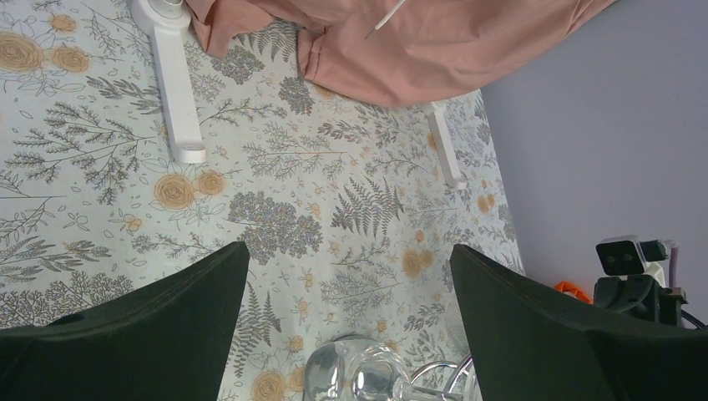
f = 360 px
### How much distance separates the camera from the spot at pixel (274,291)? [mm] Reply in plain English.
Measured from the camera, the spot at pixel (274,291) is 426 mm away.

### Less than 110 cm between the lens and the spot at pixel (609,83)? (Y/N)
Y

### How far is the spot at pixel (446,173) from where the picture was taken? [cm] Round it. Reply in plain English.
Relative to the camera, the spot at pixel (446,173) sits at a depth of 71 cm.

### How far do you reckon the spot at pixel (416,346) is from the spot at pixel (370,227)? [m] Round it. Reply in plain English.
The vector from the spot at pixel (416,346) to the spot at pixel (370,227) has a length of 0.19 m.

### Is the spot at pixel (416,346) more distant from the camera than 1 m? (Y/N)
N

